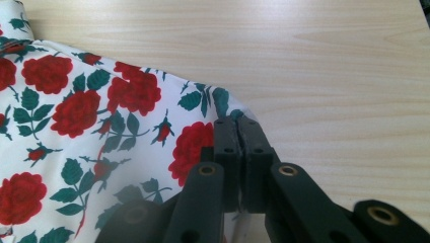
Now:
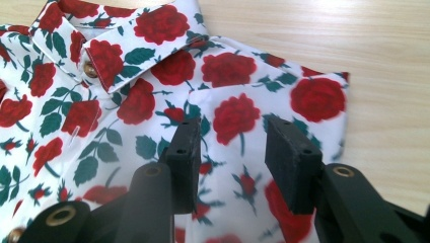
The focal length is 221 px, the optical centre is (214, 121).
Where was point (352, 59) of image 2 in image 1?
[168, 50]
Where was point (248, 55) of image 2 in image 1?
[67, 55]
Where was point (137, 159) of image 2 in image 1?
out of view
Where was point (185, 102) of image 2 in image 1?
[7, 107]
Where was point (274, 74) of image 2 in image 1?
[88, 71]
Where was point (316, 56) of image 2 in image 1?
[138, 50]
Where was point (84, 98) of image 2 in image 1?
out of view
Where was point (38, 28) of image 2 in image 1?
out of view
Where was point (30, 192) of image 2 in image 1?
out of view
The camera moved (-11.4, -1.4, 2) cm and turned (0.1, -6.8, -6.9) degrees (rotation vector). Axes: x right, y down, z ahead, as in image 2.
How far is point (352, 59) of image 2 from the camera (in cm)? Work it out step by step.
Match in image 1: (168, 50)
Lens distortion: small
With the camera's turn undone = (168, 50) rotated by (-0.1, 6.8, 6.9) degrees = (203, 48)
Parallax in x = 203 - 352 = -149 px
Pixels from centre = 203 - 214 = -11 px
Depth = (focal length * move right - pixels from centre * move ahead) / parallax = (221 * (-11.4) - (-11) * 2) / (-149) = (-2519.4 - (-22)) / (-149) = -2497.4 / (-149) = 16.8 cm
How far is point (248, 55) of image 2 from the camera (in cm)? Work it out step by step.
Match in image 1: (67, 55)
Lens distortion: small
With the camera's turn undone = (67, 55) rotated by (-0.1, 6.8, 6.9) degrees = (110, 45)
Parallax in x = 110 - 248 = -138 px
Pixels from centre = 110 - 214 = -104 px
Depth = (focal length * move right - pixels from centre * move ahead) / parallax = (221 * (-11.4) - (-104) * 2) / (-138) = (-2519.4 - (-208)) / (-138) = -2311.4 / (-138) = 16.7 cm
